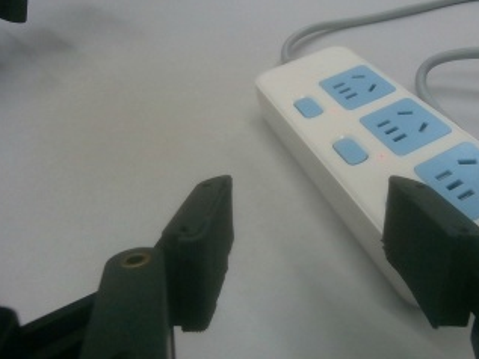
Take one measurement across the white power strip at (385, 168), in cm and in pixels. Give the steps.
Real span ~ 7.3 cm
Edge pixels: (334, 207), (448, 120)
Apparent span = sqrt((448 - 334)**2 + (207 - 120)**2) = 143 px
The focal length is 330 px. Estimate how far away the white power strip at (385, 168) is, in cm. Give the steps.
Depth = focal length * real span / apparent span = 330 * 7.3 / 143 = 16.8 cm
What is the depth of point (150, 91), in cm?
27.0
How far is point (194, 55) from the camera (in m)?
0.30
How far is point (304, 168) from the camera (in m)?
0.19
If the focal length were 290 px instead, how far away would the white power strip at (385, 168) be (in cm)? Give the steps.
Depth = focal length * real span / apparent span = 290 * 7.3 / 143 = 14.8 cm
